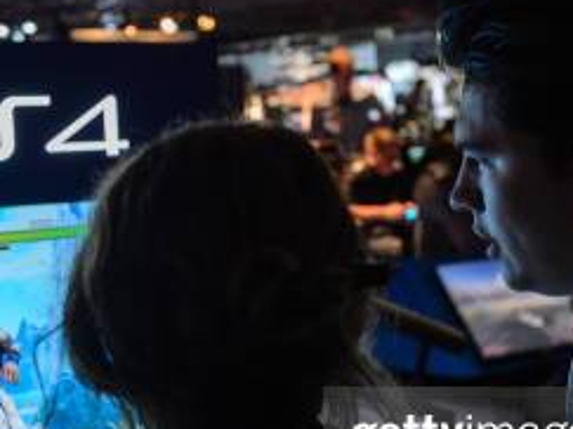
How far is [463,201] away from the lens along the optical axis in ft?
3.86

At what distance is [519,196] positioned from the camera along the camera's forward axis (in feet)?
3.52

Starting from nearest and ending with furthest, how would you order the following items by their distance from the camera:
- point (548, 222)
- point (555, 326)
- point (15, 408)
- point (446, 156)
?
point (548, 222), point (15, 408), point (555, 326), point (446, 156)

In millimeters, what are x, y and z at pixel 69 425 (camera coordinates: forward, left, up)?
(1641, 315, -307)

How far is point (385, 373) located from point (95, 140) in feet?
2.51

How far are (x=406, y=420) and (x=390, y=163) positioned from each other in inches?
301

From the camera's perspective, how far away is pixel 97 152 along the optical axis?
170cm

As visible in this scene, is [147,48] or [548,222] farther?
[147,48]

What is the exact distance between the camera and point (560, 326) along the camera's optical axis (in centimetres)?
389

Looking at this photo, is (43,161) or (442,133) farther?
(442,133)

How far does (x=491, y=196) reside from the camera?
1.10 metres

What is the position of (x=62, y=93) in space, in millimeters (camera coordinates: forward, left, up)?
(1676, 327, 177)

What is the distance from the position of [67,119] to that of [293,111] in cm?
1197

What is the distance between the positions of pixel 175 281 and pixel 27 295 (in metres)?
0.75

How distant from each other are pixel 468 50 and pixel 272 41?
20660 mm

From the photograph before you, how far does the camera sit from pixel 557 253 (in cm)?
108

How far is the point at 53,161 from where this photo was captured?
165 centimetres

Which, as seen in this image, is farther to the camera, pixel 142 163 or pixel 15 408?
pixel 15 408

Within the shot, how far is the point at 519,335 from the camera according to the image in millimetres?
3809

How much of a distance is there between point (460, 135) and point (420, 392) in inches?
43.0

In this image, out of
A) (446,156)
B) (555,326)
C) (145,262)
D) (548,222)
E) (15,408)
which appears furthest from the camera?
(446,156)

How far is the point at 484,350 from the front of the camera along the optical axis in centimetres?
373

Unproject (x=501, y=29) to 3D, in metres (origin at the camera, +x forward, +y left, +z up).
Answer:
(1.05, -0.19, 0.16)
